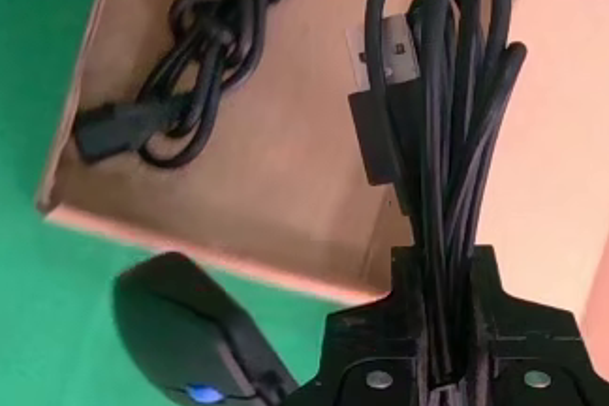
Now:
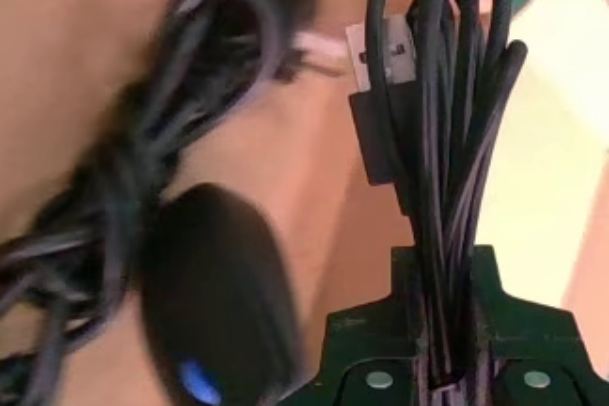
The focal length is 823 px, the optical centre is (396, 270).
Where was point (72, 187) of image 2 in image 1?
out of view
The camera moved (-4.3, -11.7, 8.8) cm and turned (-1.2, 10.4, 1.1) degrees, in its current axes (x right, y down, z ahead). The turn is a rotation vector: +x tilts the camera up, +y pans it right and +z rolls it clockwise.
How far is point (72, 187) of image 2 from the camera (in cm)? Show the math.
Match in image 1: out of view, so can't triangulate
Estimated depth ~ 27.7 cm
